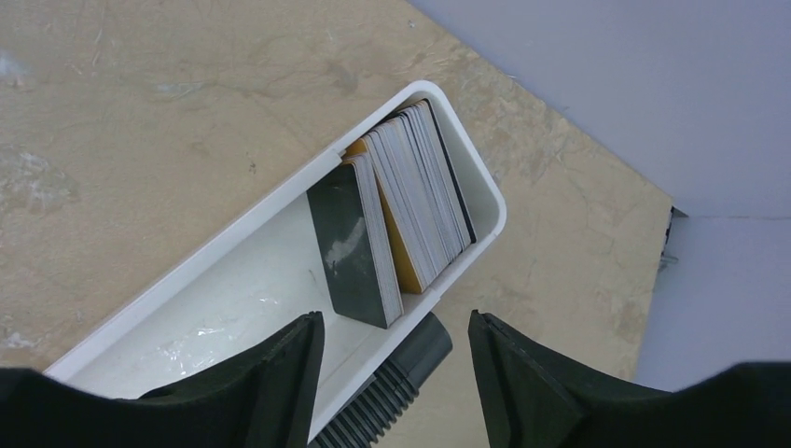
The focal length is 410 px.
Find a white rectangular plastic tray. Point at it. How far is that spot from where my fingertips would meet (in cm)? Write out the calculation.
Where the fingertips would meet: pixel (396, 328), depth ≈ 14.6 cm
White rectangular plastic tray: pixel (248, 282), depth ≈ 22.1 cm
Forward = object depth - fingertip depth = 22.1 - 14.6 = 7.5 cm
Right of the fingertips ≈ -8.2 cm
Down from the fingertips ≈ -0.7 cm
Distance = √(forward² + right² + down²) = √(7.5² + (-8.2)² + (-0.7)²) = 11.1 cm
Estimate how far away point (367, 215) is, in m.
0.20
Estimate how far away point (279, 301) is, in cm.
23.0
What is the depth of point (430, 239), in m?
0.22
